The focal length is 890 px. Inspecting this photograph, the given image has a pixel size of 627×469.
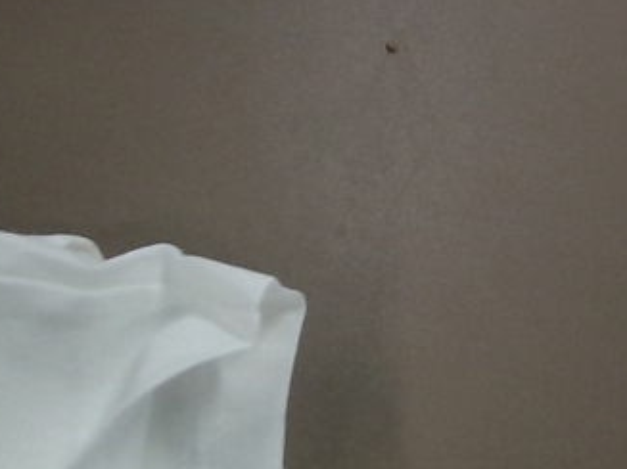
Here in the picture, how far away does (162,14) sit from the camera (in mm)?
265

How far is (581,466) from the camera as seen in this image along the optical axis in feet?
0.800

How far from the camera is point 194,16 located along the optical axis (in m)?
0.267

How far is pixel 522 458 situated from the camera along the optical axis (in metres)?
0.241

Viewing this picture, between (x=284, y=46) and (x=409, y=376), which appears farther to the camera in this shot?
(x=284, y=46)

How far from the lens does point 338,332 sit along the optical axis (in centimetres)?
24.2

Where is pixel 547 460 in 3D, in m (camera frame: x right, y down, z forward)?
(0.065, 0.063, 0.242)

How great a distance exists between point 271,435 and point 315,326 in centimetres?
3.2

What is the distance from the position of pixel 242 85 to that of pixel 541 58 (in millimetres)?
102

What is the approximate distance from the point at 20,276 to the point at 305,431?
0.082 m

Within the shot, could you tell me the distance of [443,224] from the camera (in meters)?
0.261

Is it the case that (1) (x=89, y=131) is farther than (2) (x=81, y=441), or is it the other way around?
(1) (x=89, y=131)

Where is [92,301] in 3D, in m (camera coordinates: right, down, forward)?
(-0.056, 0.017, 0.230)

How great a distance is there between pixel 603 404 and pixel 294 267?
0.323 feet

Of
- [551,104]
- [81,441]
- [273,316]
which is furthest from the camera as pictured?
[551,104]

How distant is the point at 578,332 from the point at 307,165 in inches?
3.70

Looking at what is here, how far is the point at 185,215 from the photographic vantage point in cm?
24.4

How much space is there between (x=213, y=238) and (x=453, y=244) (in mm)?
70

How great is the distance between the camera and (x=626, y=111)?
293 millimetres

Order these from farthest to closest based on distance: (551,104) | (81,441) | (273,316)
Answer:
(551,104), (273,316), (81,441)

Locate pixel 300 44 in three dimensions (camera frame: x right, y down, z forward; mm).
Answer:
(-4, -58, 272)

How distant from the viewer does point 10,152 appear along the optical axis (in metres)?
0.239
